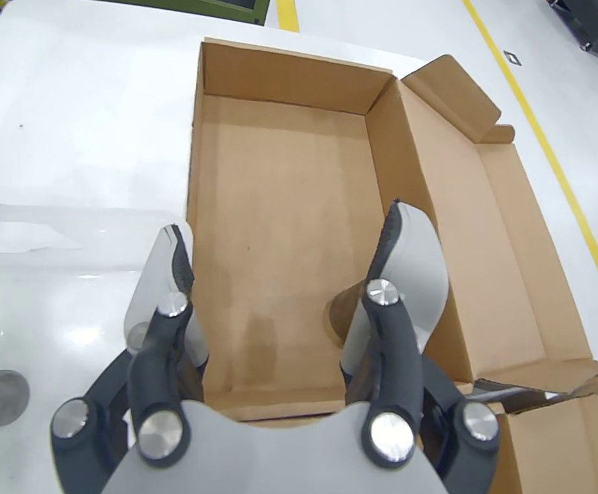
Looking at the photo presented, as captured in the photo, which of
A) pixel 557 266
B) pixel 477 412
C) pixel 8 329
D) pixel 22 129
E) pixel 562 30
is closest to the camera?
pixel 477 412

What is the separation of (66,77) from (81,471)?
0.388 m

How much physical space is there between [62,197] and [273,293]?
0.210 meters

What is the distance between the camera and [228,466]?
56mm

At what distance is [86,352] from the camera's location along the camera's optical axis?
0.234 m

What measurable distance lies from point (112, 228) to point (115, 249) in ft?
0.138

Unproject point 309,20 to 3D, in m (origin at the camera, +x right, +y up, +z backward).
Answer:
(0.048, 1.095, -1.402)

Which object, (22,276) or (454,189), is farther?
(454,189)

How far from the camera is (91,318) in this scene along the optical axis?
242mm

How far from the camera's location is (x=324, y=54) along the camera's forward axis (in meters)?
0.412

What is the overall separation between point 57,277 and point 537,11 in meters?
3.814

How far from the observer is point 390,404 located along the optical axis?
6.6cm

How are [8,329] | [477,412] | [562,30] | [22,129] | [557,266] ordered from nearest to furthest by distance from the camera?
[477,412]
[8,329]
[22,129]
[557,266]
[562,30]

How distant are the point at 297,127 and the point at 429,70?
164mm

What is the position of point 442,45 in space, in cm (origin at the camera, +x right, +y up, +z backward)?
(82.7, 116.0, -167.9)

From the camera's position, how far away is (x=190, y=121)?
1.063ft

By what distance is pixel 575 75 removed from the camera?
216.9cm

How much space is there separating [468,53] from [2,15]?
84.95 inches

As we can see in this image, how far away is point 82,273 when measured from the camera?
24.8cm

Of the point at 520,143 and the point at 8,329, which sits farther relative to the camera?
the point at 520,143

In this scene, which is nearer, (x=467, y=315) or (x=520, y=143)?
(x=467, y=315)

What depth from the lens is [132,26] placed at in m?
0.344

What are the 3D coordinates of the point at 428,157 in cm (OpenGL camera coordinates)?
(13.2, 9.2, -31.3)
